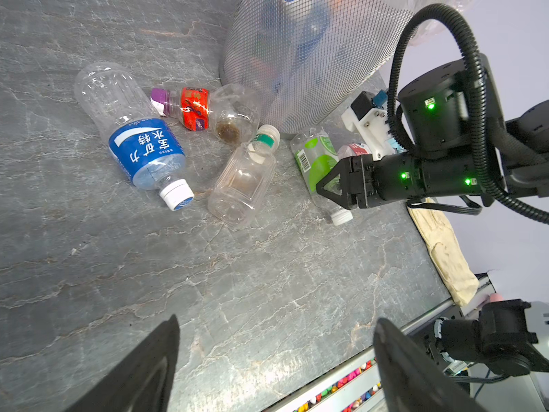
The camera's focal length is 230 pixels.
Suppose a robot drags the purple cap at (160, 93) a little to the right. Relative to the image, is that toward the centre or away from the centre? Answer: toward the centre
Would tapping the blue-labelled bottle at (143, 145) from the left move it closer to the middle of the image? Answer: yes
